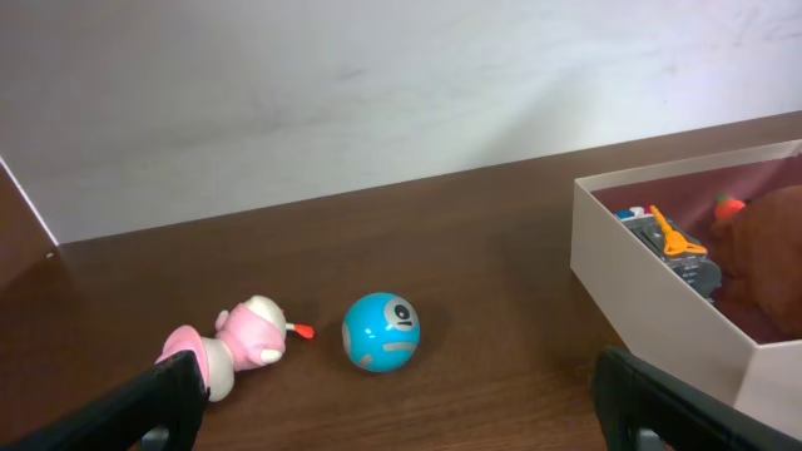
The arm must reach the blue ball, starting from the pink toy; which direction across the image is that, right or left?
right
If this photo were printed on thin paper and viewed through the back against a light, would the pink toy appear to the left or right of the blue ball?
right
